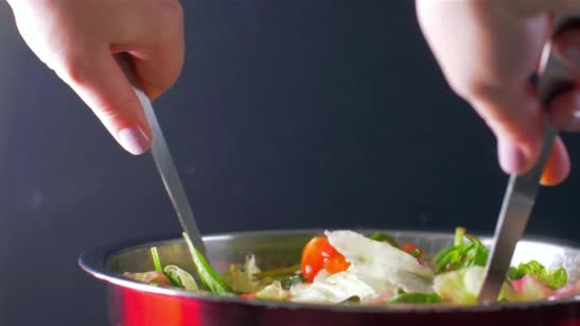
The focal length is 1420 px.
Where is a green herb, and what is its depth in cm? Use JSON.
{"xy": [207, 271], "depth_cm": 77.3}
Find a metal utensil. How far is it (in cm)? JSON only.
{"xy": [526, 182], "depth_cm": 60.5}
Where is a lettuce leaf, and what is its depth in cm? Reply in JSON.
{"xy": [382, 263], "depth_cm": 73.7}
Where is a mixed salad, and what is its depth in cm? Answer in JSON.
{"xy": [373, 274], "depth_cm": 73.4}
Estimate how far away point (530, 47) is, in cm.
52.8
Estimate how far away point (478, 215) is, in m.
0.977
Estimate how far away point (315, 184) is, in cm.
99.8
